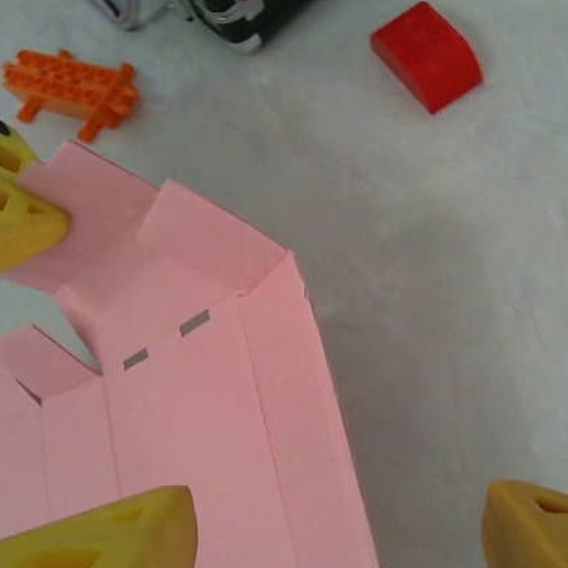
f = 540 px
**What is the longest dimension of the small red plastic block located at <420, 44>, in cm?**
5.3

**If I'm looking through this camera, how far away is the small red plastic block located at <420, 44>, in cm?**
27.4

